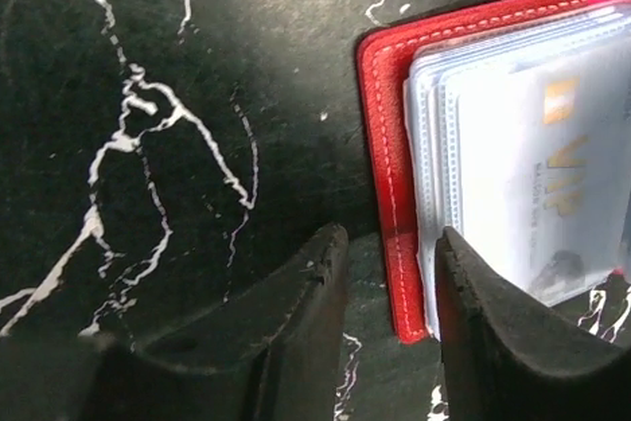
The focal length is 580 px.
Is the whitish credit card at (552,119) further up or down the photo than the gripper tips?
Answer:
Up
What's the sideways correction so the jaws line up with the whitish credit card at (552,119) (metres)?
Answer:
Right 0.039m
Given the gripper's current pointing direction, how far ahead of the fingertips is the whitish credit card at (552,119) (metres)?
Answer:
0.015m
